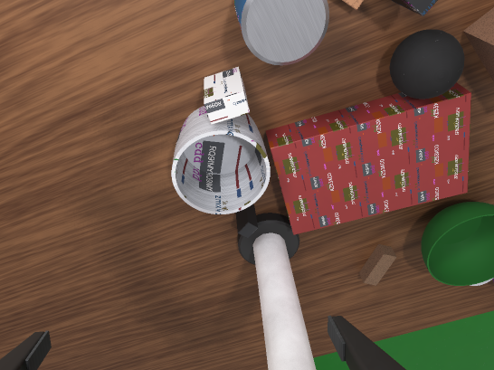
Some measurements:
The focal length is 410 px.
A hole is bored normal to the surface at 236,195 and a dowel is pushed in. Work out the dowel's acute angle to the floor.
1°
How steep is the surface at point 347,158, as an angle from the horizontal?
0°
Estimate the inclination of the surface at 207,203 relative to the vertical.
0°
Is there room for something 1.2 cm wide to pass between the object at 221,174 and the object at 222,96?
nope
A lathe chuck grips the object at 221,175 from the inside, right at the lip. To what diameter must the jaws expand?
10.0 cm
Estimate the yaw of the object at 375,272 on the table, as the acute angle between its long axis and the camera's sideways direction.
71°
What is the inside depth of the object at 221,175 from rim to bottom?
7.6 cm
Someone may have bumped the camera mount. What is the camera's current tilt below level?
56°
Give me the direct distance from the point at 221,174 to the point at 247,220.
7.0 cm
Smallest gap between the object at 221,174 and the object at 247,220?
4.6 cm
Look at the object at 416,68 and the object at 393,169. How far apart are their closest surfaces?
0.6 cm
